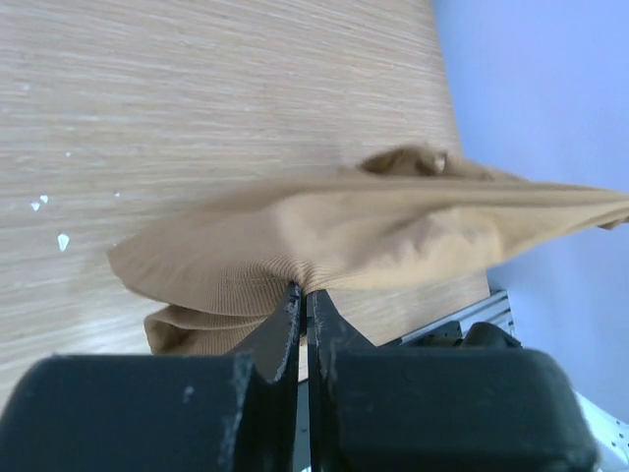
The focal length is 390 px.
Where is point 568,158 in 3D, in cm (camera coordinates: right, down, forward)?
(47.9, -15.0, 72.2)

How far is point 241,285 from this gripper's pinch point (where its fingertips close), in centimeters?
3.6

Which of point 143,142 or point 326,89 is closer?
point 143,142

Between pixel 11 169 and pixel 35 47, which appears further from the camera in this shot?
pixel 35 47

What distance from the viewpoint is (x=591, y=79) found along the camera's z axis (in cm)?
67.6

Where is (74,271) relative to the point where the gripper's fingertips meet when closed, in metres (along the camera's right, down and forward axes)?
(-0.235, 0.015, 0.229)

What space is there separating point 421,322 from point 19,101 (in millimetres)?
635

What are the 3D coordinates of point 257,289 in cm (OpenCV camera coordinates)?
(-2.4, 2.2, 16.5)

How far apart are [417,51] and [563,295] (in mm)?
575

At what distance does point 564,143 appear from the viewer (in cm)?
72.3

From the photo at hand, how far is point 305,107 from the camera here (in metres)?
0.581

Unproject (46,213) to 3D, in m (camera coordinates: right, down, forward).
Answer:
(-0.260, -0.024, 0.370)

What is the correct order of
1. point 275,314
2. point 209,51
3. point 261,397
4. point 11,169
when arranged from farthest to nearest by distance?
point 209,51
point 11,169
point 275,314
point 261,397

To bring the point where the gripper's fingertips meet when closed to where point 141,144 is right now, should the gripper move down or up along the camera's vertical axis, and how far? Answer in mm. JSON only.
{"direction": "up", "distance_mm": 124}

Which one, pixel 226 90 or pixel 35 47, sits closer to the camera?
pixel 35 47

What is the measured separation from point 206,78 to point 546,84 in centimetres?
63.8

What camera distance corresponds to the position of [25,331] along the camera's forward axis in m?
0.349

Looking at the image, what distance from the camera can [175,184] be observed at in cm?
44.9

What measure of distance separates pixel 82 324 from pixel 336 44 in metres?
0.551

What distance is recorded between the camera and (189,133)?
0.467 meters

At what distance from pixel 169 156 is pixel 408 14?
1.981 ft

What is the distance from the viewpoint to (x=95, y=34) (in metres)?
0.415

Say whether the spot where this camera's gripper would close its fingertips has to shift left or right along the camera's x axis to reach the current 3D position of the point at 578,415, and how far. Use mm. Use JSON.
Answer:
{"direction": "right", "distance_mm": 25}

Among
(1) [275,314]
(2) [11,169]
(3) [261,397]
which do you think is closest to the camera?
(3) [261,397]

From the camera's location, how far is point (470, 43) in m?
0.836

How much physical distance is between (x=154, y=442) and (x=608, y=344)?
3.001 ft

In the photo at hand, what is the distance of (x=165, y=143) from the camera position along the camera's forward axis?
448 millimetres
